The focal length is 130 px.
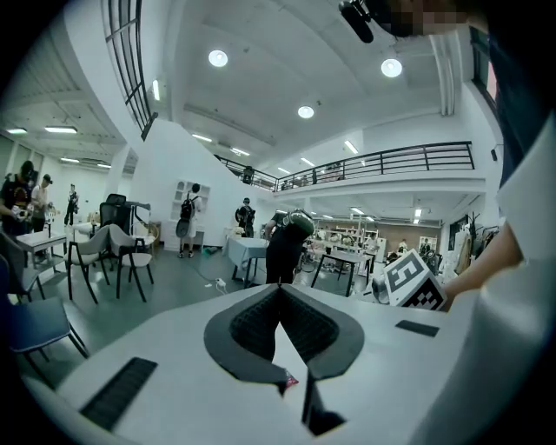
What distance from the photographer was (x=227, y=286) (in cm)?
197.1

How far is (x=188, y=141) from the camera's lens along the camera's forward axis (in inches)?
132.00

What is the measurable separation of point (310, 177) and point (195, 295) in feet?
20.418

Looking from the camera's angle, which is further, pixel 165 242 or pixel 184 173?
pixel 184 173

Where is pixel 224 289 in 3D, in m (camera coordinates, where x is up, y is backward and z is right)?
(-1.097, -1.838, -0.824)

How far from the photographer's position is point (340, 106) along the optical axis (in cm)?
405.0

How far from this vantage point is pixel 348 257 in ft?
6.995

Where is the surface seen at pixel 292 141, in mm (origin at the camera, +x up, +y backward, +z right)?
(4553, -6962, 863)

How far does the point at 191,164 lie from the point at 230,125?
4273 millimetres

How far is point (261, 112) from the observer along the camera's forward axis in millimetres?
5217

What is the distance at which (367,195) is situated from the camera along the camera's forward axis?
4033 millimetres

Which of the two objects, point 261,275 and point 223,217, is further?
point 223,217

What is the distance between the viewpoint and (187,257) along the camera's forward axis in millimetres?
2779

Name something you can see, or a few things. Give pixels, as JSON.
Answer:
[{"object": "wrapper", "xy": [290, 381]}]

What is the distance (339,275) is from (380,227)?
654.0cm

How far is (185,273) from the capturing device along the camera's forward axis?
2.026m

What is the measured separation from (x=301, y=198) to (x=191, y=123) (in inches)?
299.06

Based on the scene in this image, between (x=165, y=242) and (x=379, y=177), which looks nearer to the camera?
(x=165, y=242)
